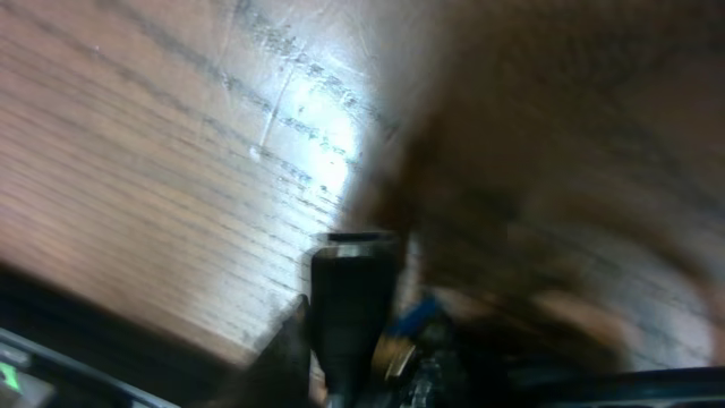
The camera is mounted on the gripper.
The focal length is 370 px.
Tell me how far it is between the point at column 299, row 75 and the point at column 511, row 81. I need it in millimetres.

About 44 millimetres apart.

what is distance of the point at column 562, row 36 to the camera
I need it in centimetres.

I'd estimate 6.6 centimetres.

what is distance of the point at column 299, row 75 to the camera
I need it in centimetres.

8.0 centimetres or so.

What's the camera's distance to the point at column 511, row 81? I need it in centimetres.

7.1 centimetres from the camera.

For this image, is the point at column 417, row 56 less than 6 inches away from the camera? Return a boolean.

True

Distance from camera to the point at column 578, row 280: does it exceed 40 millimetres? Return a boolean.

True

